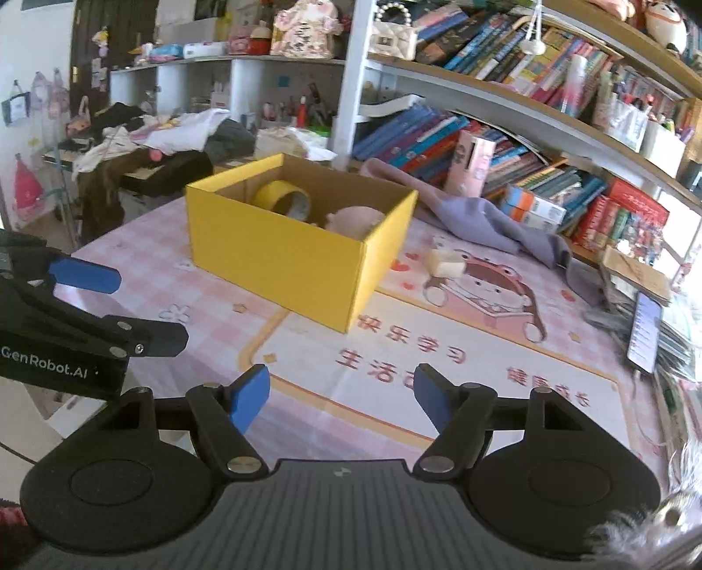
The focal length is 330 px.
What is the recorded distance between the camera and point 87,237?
0.776 meters

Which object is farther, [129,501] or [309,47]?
[309,47]

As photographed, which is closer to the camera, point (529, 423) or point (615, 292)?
point (529, 423)

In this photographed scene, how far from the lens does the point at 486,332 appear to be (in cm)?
40.6

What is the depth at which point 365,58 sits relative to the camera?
0.593 m

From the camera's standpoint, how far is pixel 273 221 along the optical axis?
1.051 ft

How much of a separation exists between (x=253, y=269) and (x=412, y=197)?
0.240 m

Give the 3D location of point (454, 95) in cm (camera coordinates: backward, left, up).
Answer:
(-75.3, -31.7, 54.7)

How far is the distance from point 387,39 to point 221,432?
0.776 meters

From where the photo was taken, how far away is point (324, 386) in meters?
0.305

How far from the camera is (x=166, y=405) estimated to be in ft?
0.252

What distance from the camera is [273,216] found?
12.51 inches

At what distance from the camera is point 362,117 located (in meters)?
0.726

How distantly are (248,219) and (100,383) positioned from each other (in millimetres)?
255

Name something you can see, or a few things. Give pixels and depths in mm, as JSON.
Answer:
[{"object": "small cream block", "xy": [445, 265], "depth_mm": 480}]

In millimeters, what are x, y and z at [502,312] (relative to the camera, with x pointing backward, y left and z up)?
(-445, -242, -30)

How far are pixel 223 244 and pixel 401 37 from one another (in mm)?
593

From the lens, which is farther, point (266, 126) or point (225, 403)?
point (266, 126)
